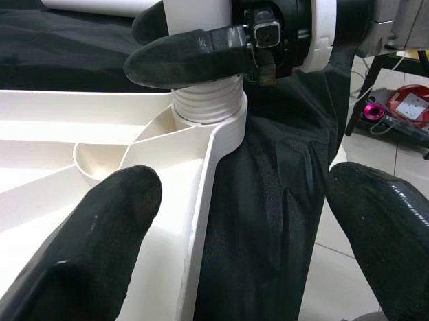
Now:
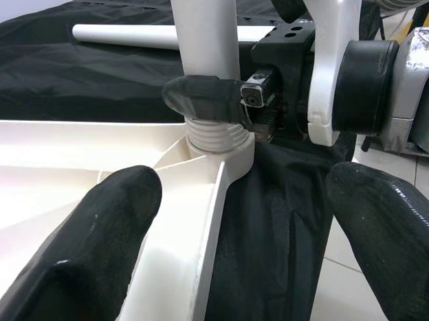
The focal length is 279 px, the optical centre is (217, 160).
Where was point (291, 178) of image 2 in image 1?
[283, 154]
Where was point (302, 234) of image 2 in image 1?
[296, 212]
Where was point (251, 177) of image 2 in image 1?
[242, 150]
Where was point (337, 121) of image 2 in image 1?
moved
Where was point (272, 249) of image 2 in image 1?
[264, 228]
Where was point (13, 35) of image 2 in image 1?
out of view
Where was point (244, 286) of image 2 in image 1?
[234, 268]
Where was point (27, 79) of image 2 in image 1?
out of view
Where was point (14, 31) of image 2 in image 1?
out of view
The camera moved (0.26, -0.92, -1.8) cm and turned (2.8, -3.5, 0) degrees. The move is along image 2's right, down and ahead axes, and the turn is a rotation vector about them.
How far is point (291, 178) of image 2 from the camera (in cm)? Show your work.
Same point in image 1: (283, 154)
Lens distortion: small
With the camera's turn undone = (283, 154) rotated by (-2.8, 3.5, 0) degrees = (301, 168)
Shift in x = 301 − 291 = 10 px
Pixels from centre = 301 − 217 = 84 px
Depth = (focal length × move right − pixels from centre × move ahead) / shift = (279 × 0.26 − 84 × (-1.8)) / 10 = (72.54 − (-151.2)) / 10 = 223.74 / 10 = 22.4 cm
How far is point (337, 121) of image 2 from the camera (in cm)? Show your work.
Same point in image 1: it moved, so can't triangulate
Depth by eye ≈ 13.5 cm
